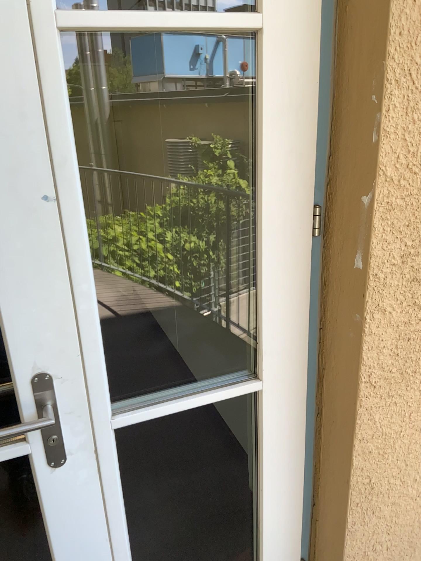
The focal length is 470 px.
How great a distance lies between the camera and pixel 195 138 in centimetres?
212

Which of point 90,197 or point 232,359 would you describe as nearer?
point 232,359

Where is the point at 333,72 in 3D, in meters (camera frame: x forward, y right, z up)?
(0.97, 0.26, 0.42)

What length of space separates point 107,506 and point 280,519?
0.52 meters

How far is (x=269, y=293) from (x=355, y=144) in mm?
362

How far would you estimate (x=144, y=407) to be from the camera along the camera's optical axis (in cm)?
107

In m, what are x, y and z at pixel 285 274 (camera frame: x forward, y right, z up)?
(1.06, 0.17, 0.00)

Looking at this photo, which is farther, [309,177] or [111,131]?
[111,131]

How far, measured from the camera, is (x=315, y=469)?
128 centimetres

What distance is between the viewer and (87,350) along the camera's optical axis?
0.96 metres

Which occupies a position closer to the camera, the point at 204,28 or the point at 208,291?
the point at 204,28

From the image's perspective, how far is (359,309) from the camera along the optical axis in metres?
1.01

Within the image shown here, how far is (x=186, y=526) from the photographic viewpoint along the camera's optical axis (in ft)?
6.03

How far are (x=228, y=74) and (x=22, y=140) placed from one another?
44.5 inches

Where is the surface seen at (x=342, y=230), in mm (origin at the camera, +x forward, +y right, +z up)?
(1013, 286, 96)

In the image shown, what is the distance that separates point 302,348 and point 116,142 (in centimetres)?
316

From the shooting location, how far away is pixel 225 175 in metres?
1.80

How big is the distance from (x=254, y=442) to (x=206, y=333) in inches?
43.4

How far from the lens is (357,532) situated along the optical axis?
4.01ft

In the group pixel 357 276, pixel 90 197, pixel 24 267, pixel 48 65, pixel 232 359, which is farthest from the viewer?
pixel 90 197

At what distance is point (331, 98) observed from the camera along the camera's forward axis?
985 millimetres

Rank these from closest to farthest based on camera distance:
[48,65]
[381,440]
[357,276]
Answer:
[48,65], [357,276], [381,440]

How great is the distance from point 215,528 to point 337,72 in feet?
5.48
